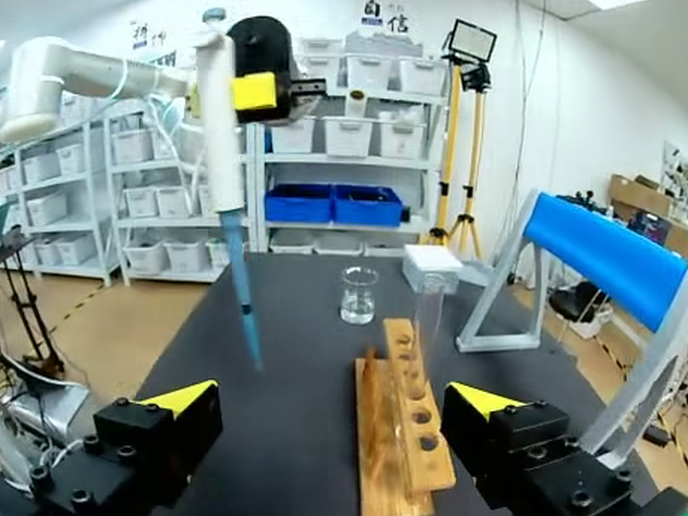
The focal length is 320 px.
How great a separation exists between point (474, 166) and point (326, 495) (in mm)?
2092

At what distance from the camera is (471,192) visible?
6.453ft

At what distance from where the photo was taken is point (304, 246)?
85.26 inches

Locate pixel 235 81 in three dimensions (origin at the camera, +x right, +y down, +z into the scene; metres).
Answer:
(-0.071, -0.120, 0.180)

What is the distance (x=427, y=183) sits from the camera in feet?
7.58

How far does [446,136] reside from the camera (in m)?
1.68

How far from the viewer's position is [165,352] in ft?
1.40

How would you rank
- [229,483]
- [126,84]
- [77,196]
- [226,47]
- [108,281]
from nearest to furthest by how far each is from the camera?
[226,47] → [229,483] → [126,84] → [108,281] → [77,196]

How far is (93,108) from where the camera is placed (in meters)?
1.66

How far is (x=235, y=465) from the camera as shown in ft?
0.87

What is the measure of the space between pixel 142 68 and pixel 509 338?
0.95 metres

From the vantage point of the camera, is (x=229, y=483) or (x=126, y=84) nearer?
(x=229, y=483)

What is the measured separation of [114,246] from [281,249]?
5.308 ft

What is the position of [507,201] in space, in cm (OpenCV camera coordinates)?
(140.6, -50.2, 242.9)

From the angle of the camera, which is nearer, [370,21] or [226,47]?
[226,47]

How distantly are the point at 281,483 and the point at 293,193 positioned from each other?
2.18 meters

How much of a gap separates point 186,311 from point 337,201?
3.957ft

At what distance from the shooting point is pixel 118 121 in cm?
203.5

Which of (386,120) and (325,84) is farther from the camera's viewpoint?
(386,120)

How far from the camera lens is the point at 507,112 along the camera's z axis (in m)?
2.17

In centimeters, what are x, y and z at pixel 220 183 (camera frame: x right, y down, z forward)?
(-8.1, -5.0, 19.3)

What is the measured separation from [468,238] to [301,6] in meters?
2.34

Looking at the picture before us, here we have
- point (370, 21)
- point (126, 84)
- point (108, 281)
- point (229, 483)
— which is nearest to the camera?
point (229, 483)
